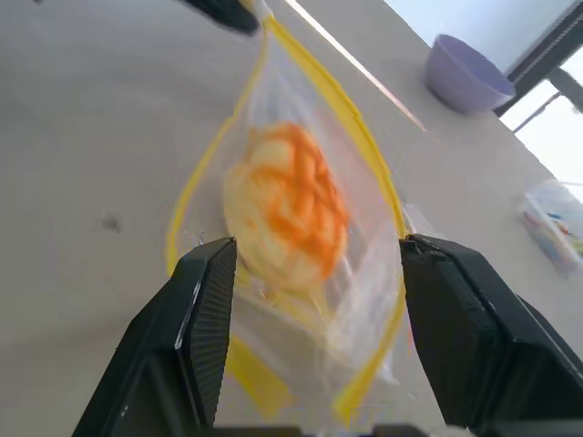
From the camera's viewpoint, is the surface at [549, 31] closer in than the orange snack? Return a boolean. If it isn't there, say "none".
False
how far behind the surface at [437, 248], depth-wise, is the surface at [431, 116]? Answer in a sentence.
The depth of the surface at [431, 116] exceeds that of the surface at [437, 248] by 404 mm.
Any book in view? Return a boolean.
False
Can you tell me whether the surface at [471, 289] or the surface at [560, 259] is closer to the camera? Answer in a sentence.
Checking the surface at [471, 289] against the surface at [560, 259], the one with less depth is the surface at [471, 289].
